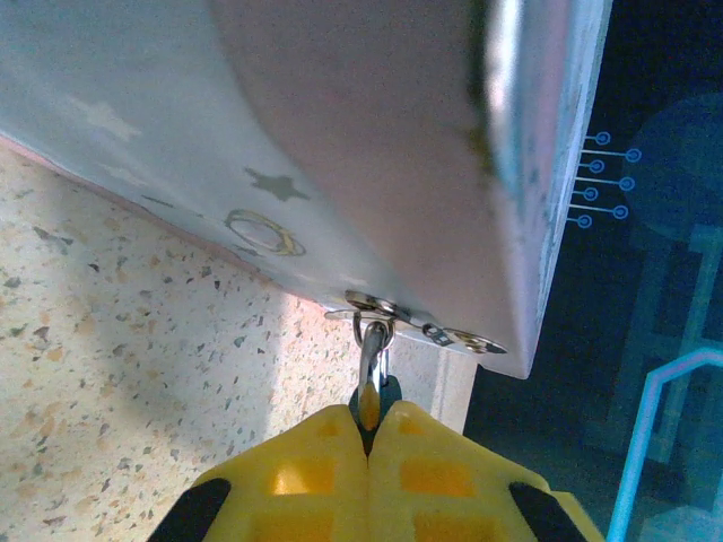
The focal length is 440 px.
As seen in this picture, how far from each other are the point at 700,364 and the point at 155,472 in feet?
2.071

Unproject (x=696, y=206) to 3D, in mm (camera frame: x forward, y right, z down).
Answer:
(532, 410, -79)

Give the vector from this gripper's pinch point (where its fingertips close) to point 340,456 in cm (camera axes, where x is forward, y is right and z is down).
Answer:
(-2.3, -0.5, -0.5)

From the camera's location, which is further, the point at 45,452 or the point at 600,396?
the point at 600,396

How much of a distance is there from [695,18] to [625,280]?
1.079 ft

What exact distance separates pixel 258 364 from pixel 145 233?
0.195 ft

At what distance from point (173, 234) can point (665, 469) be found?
2.188 feet

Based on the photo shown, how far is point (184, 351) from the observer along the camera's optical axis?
0.352ft

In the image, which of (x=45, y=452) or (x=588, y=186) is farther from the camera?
(x=588, y=186)

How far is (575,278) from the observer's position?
0.588 m

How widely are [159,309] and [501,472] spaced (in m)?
0.077

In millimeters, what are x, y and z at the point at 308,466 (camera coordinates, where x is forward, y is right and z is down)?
(71, -8, 32)

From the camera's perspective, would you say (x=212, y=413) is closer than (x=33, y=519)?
No

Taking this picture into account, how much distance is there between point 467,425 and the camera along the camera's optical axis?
0.649 meters

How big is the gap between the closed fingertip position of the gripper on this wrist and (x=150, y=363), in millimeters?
51

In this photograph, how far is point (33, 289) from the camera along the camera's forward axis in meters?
0.073

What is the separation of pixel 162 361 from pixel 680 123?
0.654m

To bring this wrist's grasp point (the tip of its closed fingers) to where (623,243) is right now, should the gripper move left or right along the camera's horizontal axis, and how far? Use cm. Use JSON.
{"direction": "right", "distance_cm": 33.7}

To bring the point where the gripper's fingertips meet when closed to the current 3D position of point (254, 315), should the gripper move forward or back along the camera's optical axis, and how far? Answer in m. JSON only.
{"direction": "forward", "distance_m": 0.037}

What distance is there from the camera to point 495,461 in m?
0.068

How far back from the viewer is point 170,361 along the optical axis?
0.341 ft

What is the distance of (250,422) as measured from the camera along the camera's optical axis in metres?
0.139

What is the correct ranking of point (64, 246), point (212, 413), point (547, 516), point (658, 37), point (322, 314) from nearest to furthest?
point (547, 516) < point (64, 246) < point (212, 413) < point (322, 314) < point (658, 37)

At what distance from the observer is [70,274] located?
79 millimetres

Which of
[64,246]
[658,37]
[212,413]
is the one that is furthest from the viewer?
[658,37]

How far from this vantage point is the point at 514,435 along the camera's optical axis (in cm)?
62.1

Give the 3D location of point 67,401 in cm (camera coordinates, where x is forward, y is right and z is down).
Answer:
(8.3, -5.6, 2.5)
